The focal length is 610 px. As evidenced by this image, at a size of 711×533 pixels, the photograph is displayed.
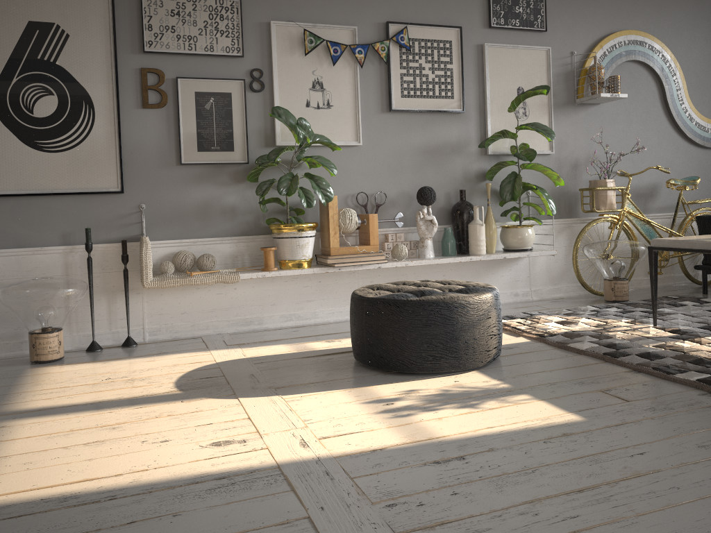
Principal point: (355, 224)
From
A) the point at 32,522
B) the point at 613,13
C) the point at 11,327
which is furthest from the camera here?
the point at 613,13

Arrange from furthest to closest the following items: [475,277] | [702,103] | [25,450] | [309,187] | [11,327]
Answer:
[702,103] → [475,277] → [309,187] → [11,327] → [25,450]

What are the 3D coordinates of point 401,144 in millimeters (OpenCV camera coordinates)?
(319, -556, 4241)

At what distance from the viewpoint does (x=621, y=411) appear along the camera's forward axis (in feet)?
6.97

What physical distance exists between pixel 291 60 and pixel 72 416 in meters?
2.49

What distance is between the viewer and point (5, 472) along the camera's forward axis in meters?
1.82

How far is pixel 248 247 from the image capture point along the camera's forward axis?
3880 mm

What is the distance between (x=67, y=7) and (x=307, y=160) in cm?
161

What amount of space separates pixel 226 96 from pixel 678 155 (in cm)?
373

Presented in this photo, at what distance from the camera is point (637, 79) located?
4.95m

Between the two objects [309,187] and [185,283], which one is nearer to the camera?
[185,283]

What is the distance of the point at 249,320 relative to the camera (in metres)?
3.87

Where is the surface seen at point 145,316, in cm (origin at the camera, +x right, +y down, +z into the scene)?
(-125, 55, 367)

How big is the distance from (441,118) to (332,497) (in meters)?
3.20

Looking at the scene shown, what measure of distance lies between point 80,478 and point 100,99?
7.89ft

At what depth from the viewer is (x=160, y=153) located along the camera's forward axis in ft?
12.1

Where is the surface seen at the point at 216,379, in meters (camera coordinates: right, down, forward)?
(-0.62, 0.70, 2.75)

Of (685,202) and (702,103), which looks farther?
(702,103)

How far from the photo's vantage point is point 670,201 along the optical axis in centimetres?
509

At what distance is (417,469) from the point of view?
1.73m

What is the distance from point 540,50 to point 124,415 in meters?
3.80

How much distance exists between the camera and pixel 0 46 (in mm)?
3375

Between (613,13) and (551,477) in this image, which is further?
(613,13)
